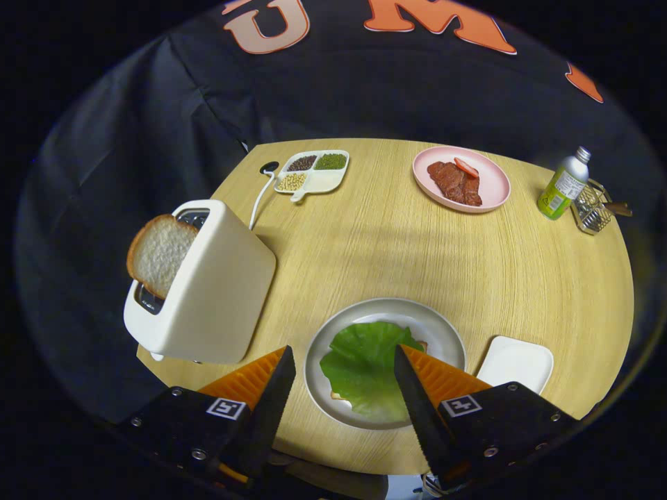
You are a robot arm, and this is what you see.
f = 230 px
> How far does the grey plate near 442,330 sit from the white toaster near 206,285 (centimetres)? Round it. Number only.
29
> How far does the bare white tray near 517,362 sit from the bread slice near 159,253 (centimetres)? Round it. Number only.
48
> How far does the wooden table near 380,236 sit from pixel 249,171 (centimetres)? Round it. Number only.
46
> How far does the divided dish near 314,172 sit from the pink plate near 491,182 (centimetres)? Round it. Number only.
39
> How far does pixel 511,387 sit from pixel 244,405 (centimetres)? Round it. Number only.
11
